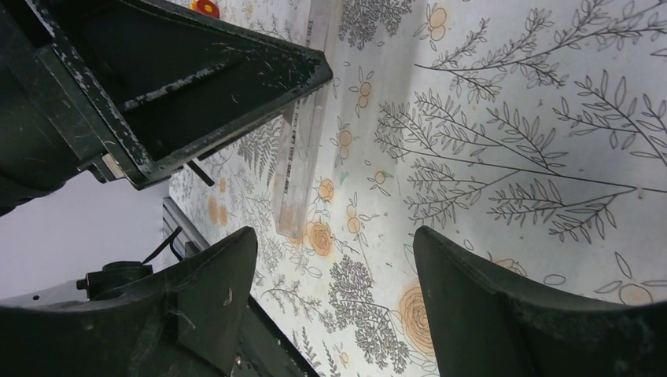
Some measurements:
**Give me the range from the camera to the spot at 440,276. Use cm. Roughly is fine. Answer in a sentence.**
I'd estimate 11 centimetres.

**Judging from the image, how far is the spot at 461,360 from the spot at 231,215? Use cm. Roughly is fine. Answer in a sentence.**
I'd say 36 centimetres.

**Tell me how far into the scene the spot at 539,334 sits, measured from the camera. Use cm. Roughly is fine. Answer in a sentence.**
I'd estimate 6 centimetres.

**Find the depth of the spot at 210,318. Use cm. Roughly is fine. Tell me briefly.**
Somewhere near 10 centimetres.

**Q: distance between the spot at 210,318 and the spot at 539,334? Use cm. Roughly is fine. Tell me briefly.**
About 8 centimetres, straight-line.

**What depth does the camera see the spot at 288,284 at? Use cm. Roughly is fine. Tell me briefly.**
Roughly 31 centimetres.

